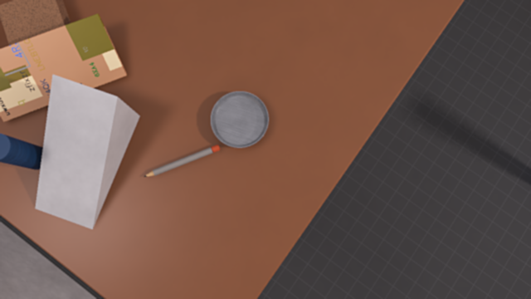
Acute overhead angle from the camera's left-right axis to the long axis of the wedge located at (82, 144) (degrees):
71
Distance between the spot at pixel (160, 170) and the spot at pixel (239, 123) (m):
0.119
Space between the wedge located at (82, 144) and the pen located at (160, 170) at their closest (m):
0.037
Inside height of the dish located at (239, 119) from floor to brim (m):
0.010
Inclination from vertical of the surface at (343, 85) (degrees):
90
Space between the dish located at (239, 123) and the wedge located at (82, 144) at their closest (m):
0.096
